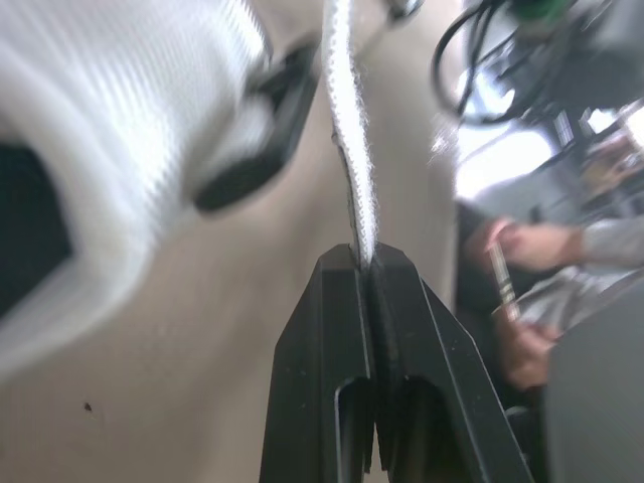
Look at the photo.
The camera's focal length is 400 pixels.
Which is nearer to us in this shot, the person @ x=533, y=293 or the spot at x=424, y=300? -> the spot at x=424, y=300
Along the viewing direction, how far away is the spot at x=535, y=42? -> approximately 10.1 inches
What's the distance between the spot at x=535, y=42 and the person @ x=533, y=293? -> approximately 28.6 inches
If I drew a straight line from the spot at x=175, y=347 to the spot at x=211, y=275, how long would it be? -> approximately 1.0 inches
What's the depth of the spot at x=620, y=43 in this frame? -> approximately 9.3 inches
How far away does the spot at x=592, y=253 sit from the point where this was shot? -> approximately 32.7 inches
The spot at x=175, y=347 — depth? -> approximately 4.2 inches
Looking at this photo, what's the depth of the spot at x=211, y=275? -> approximately 4.8 inches
